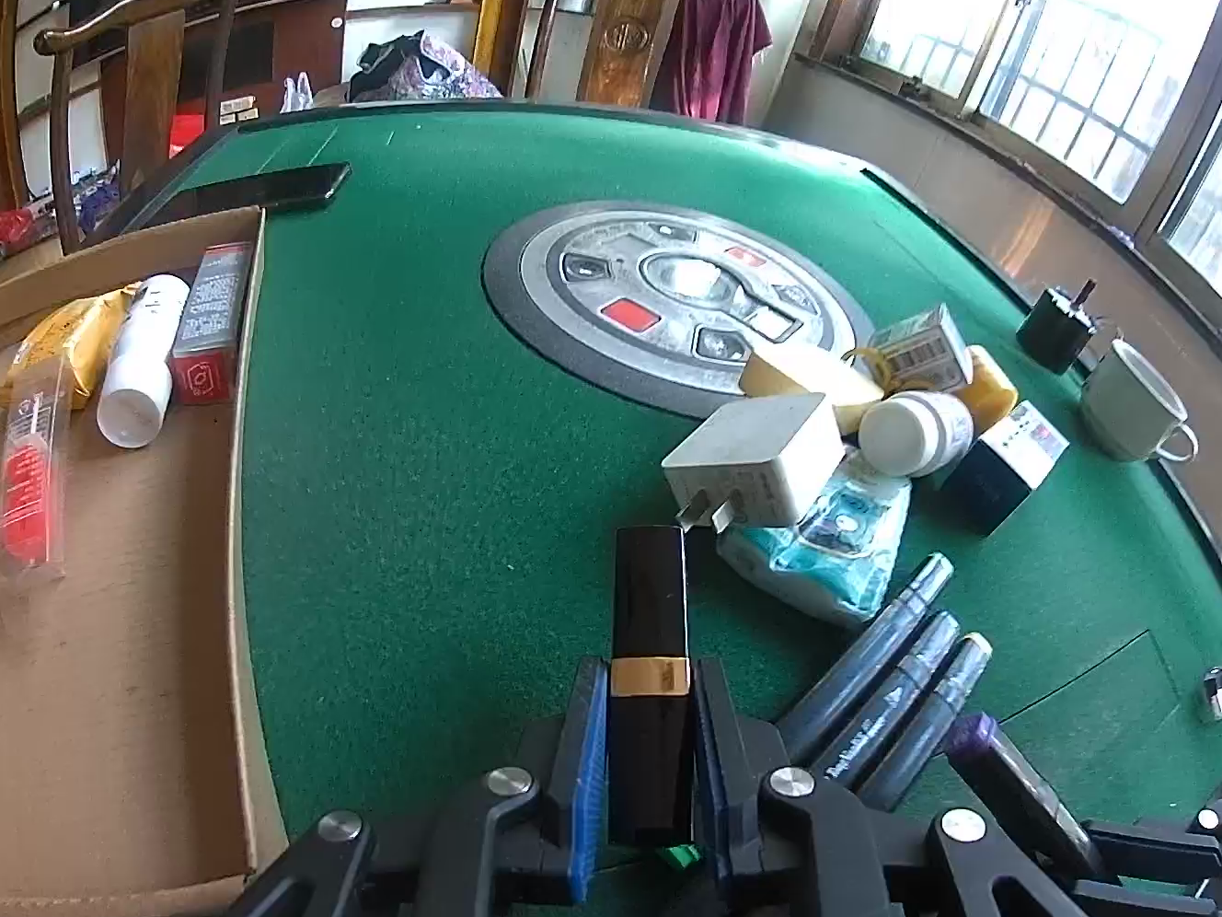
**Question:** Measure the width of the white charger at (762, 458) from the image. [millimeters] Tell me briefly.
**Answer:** Measured across, the white charger at (762, 458) comes to 59 mm.

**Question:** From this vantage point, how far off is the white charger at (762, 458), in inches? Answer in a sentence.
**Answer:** The white charger at (762, 458) lies at roughly 6.2 in from the camera.

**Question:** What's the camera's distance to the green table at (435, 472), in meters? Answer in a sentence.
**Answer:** The green table at (435, 472) is at a depth of 0.181 m.

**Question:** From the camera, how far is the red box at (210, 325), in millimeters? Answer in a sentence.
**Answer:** The distance between the lens and the red box at (210, 325) is 158 mm.

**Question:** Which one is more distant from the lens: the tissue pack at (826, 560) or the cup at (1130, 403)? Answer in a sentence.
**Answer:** Of the tissue pack at (826, 560) and the cup at (1130, 403), the one sitting further away is the cup.

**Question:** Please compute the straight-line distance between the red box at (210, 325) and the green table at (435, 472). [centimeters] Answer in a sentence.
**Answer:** The segment joining the red box at (210, 325) and the green table at (435, 472) has a length of 11.3 cm.

